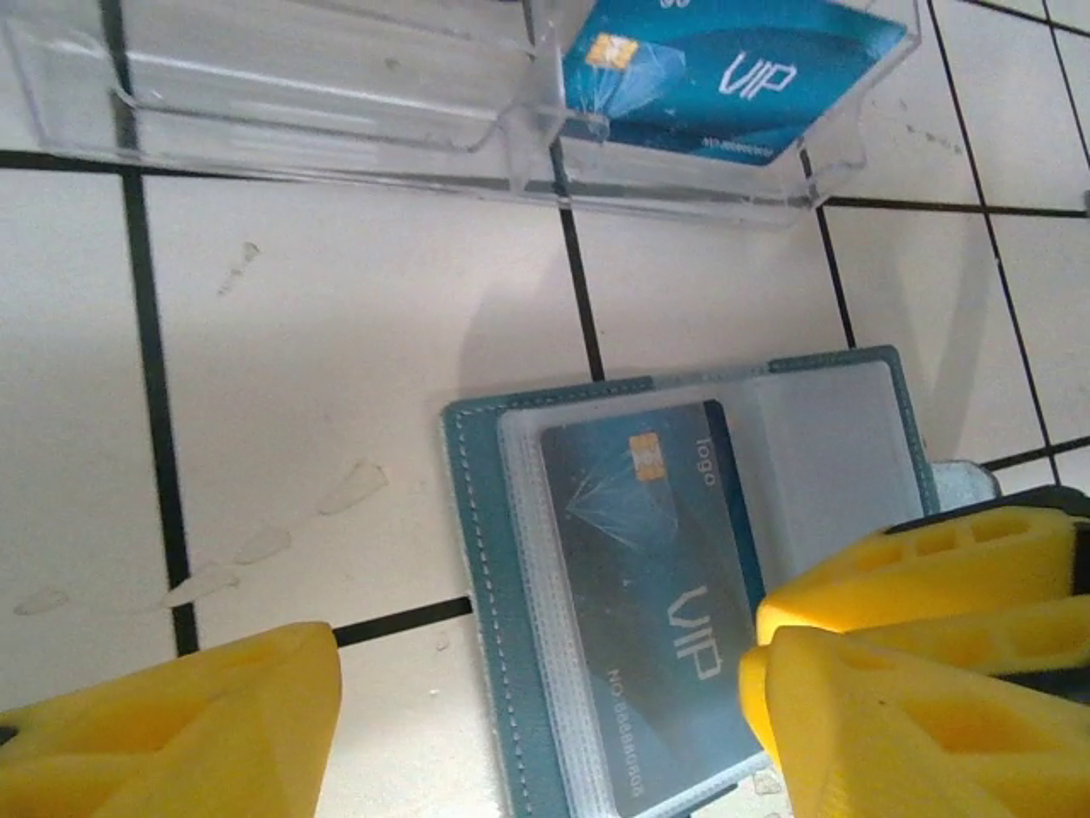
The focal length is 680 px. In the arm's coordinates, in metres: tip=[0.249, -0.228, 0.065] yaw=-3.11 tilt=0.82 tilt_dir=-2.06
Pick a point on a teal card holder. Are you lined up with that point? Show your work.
Teal card holder: at (470, 581)
Spot straight below the gripper: (425, 628)
Gap right in the image ≈ 0.008 m
Gap up in the image ≈ 0.010 m
Image right, in the arm's axes = (cos(yaw), sin(yaw)) = (cos(-3.11), sin(-3.11)) = (-1.000, -0.032)
Image up, in the arm's axes = (-sin(yaw), cos(yaw)) = (0.032, -1.000)
Move = gap right × image right + gap up × image up = 0.008 × (-1.000, -0.032) + 0.010 × (0.032, -1.000) = (-0.008, -0.010) m
Goal = tip + move = (0.249, -0.228) + (-0.008, -0.010) = (0.241, -0.238) m
Length of the move = √((-0.008)² + (-0.010)²) = 0.013 m
Lined up (within 0.02 m)? 0.013 < 0.02, so yes
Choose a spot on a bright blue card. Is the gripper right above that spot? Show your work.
Bright blue card: at (733, 70)
Spot straight below the gripper: (425, 628)
Gap right in the image ≈ 0.062 m
Gap up in the image ≈ 0.134 m
Image right, in the arm's axes = (cos(yaw), sin(yaw)) = (cos(-3.11), sin(-3.11)) = (-1.000, -0.032)
Image up, in the arm's axes = (-sin(yaw), cos(yaw)) = (0.032, -1.000)
Move = gap right × image right + gap up × image up = 0.062 × (-1.000, -0.032) + 0.134 × (0.032, -1.000) = (-0.058, -0.136) m
Goal = tip + move = (0.249, -0.228) + (-0.058, -0.136) = (0.191, -0.364) m
Length of the move = √((-0.058)² + (-0.136)²) = 0.148 m
Lined up (within 0.02 m)? 0.148 ≥ 0.02, so no
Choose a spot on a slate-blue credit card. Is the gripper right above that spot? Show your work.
Slate-blue credit card: at (656, 587)
Spot straight below the gripper: (425, 628)
Gap right in the image ≈ 0.052 m
Gap up in the image ≈ 0.008 m
Image right, in the arm's axes = (cos(yaw), sin(yaw)) = (cos(-3.11), sin(-3.11)) = (-1.000, -0.032)
Image up, in the arm's axes = (-sin(yaw), cos(yaw)) = (0.032, -1.000)
Move = gap right × image right + gap up × image up = 0.052 × (-1.000, -0.032) + 0.008 × (0.032, -1.000) = (-0.052, -0.010) m
Goal = tip + move = (0.249, -0.228) + (-0.052, -0.010) = (0.197, -0.238) m
Length of the move = √((-0.052)² + (-0.010)²) = 0.053 m
Lined up (within 0.02 m)? 0.053 ≥ 0.02, so no
